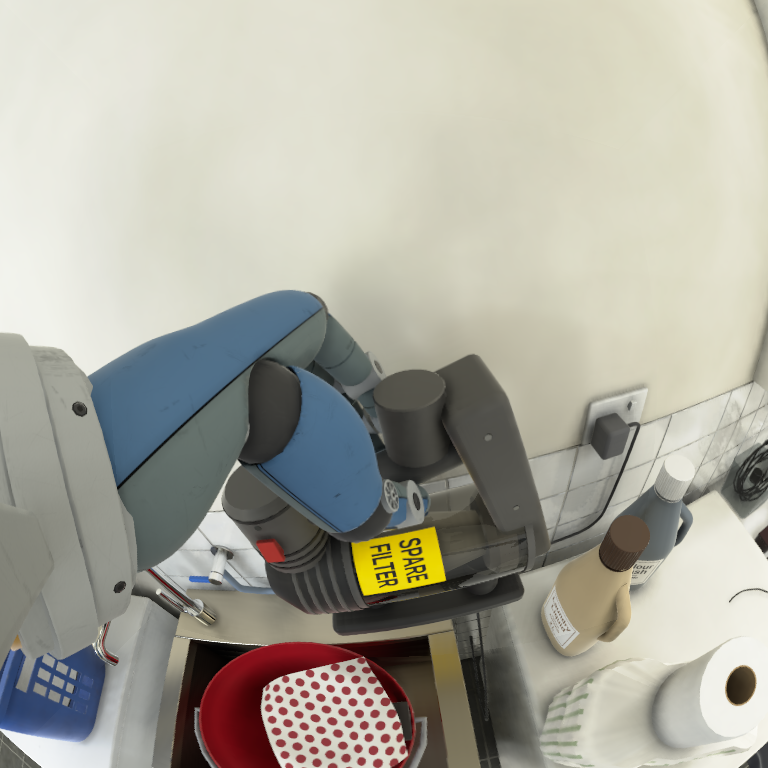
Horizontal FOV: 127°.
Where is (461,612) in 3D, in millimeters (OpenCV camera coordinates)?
(91, 269, 341)

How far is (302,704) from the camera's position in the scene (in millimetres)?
308

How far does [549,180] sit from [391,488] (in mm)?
306

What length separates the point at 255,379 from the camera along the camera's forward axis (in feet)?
0.362

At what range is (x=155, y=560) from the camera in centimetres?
7.7

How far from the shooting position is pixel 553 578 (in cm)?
52.3

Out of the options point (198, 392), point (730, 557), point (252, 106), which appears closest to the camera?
point (198, 392)

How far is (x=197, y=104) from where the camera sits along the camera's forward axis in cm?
20.5

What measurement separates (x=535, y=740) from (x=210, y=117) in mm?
915

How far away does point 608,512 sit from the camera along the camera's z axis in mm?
553

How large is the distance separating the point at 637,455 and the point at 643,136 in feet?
1.582

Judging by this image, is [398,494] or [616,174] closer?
[398,494]

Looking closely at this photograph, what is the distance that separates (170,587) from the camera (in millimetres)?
455

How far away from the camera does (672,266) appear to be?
1.021ft

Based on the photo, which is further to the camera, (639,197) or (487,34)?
(639,197)

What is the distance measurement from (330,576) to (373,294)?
0.851 feet

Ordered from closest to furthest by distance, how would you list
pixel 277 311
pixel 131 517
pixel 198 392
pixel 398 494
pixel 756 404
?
pixel 131 517, pixel 198 392, pixel 277 311, pixel 398 494, pixel 756 404

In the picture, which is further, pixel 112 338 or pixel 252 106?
pixel 112 338

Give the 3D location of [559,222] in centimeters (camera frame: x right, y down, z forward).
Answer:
(17.3, -15.9, 28.7)

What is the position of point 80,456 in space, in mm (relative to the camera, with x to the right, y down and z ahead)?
(-63, 15, 51)

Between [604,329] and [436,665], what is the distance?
0.548m

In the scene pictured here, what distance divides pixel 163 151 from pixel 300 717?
25.76 inches

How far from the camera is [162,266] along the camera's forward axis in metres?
0.279
